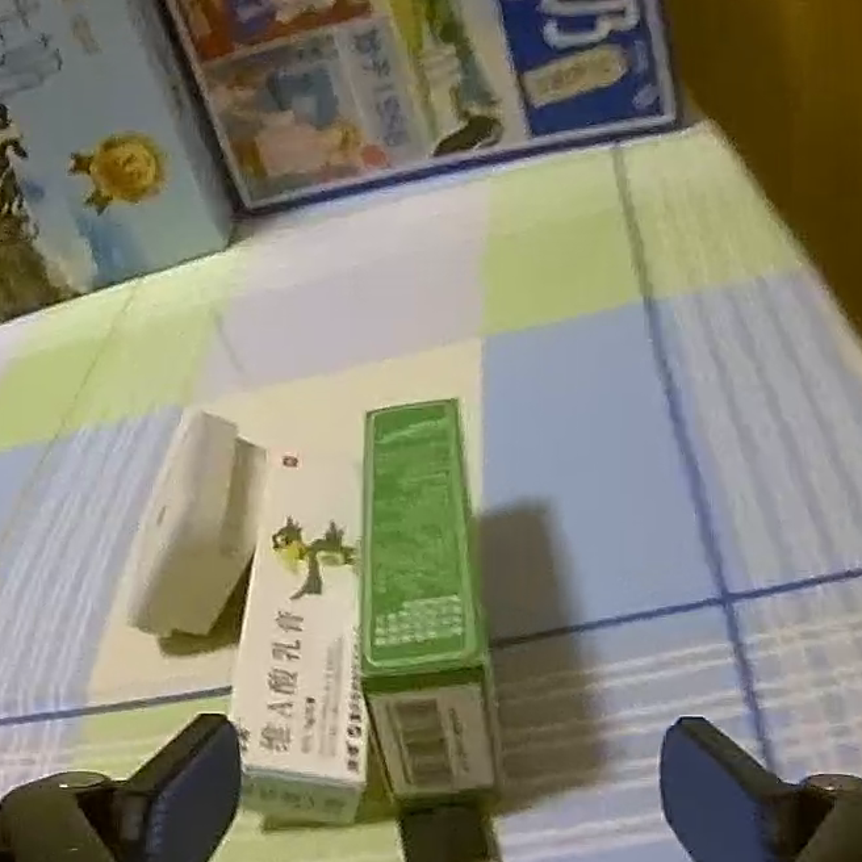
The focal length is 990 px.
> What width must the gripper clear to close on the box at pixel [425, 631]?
2.9 cm
